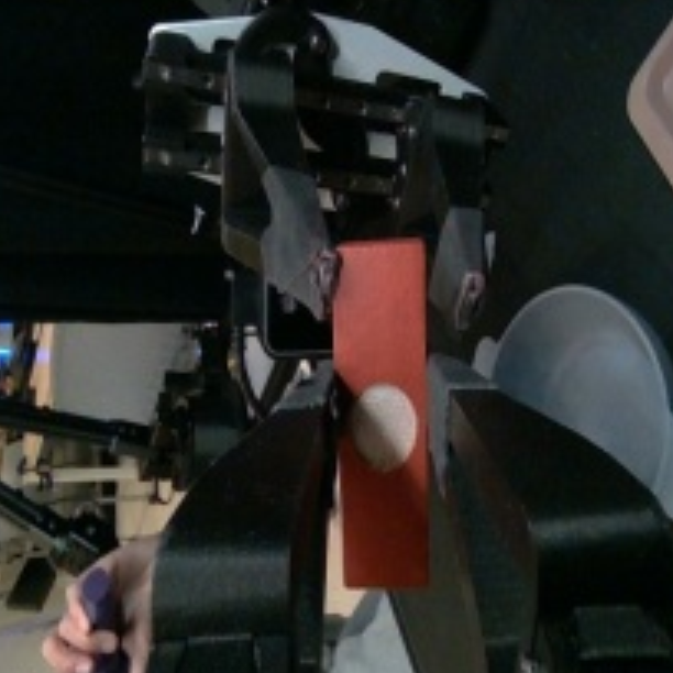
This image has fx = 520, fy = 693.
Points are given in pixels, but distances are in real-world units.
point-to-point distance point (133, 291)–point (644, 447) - 805 millimeters
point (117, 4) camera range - 634 millimeters
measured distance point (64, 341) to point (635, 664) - 1341 millimeters
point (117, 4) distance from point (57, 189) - 223 millimeters
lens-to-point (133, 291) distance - 901 millimeters
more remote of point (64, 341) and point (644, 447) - point (64, 341)
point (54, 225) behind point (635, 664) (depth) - 730 millimeters
